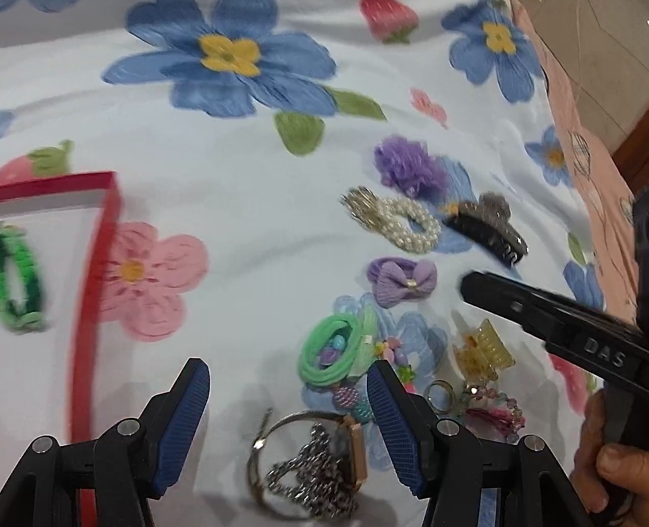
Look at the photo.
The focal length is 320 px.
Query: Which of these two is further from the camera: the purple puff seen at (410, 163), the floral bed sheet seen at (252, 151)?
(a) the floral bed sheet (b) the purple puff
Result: (b)
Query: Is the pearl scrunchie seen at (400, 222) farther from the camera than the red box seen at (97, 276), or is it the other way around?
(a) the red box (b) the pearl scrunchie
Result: (b)
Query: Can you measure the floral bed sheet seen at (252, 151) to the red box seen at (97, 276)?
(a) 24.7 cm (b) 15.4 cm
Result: (b)
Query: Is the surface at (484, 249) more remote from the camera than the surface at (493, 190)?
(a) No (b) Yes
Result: (a)
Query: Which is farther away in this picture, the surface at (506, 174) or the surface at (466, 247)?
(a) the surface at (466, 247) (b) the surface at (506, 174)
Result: (b)
